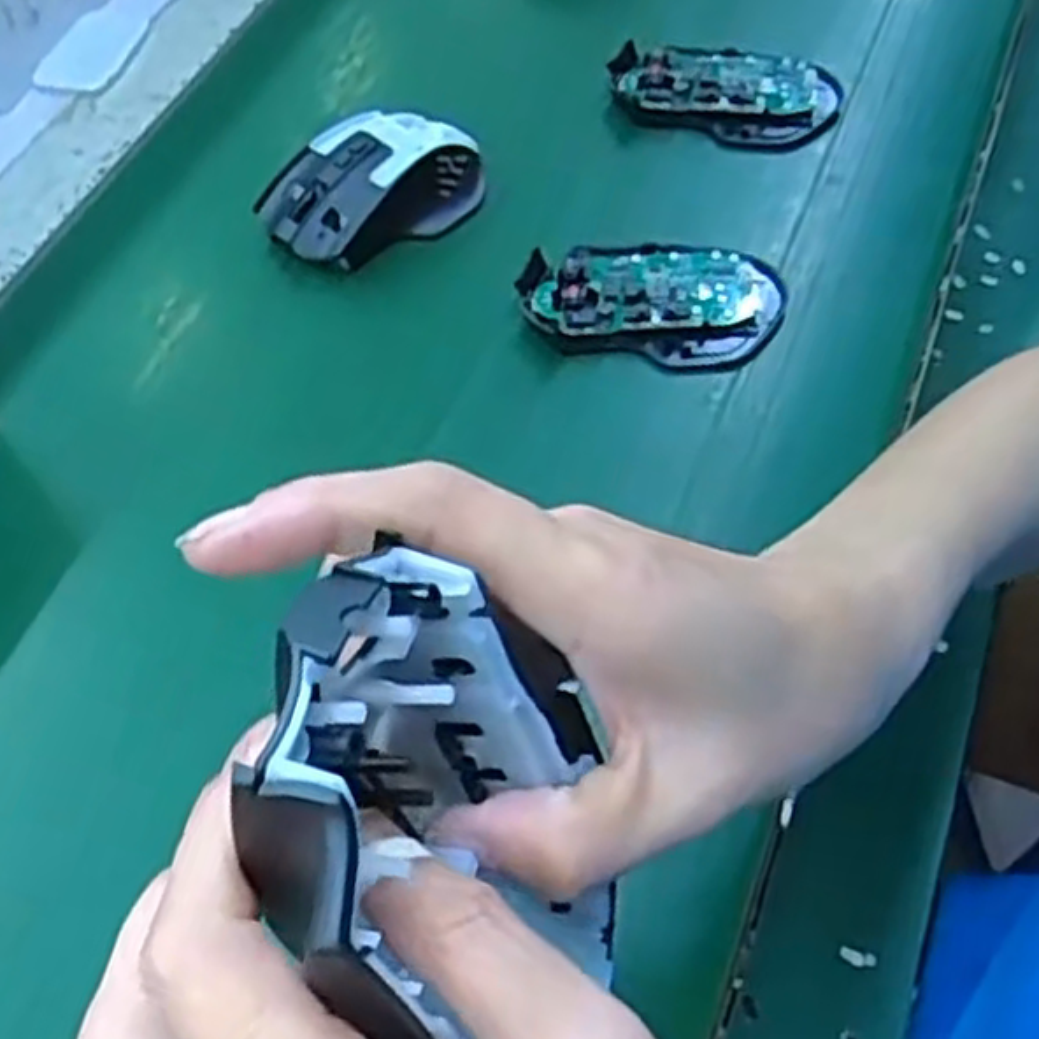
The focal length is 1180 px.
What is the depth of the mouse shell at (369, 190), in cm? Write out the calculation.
Edge pixels: (262, 229), (479, 146)
Actual size ≈ 10.7 cm
Size in pixels = √((479 − 262)² + (229 − 146)²) = 232 px
Distance from the camera = focal length × actual size ÷ size in pixels = 1180 × 10.7 ÷ 232 = 54.4 cm
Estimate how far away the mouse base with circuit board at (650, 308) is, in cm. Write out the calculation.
Edge pixels: (520, 305), (787, 305)
Actual size ≈ 11.7 cm
Size in pixels = 787 − 520 = 267 px
Distance from the camera = focal length × actual size ÷ size in pixels = 1180 × 11.7 ÷ 267 = 51.7 cm
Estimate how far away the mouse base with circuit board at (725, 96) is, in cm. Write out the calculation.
Edge pixels: (608, 80), (840, 115)
Actual size ≈ 11.7 cm
Size in pixels = √((840 − 608)² + (115 − 80)²) = 235 px
Distance from the camera = focal length × actual size ÷ size in pixels = 1180 × 11.7 ÷ 235 = 58.7 cm
